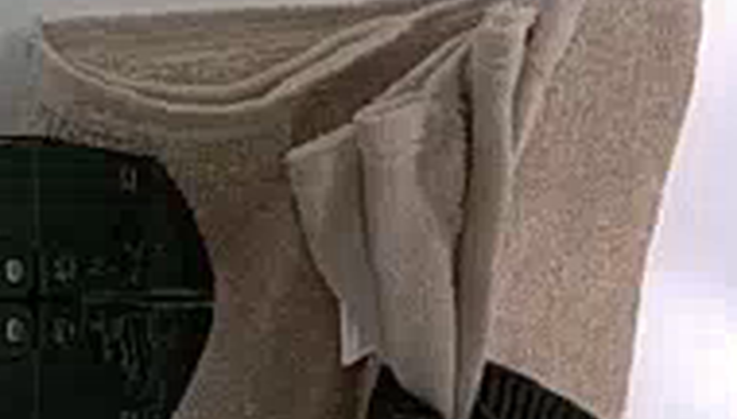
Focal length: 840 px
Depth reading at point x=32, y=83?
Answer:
194 mm
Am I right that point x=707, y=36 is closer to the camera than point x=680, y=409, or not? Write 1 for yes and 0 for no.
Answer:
1
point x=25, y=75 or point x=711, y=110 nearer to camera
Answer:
point x=25, y=75
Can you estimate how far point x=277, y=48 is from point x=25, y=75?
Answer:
56 mm
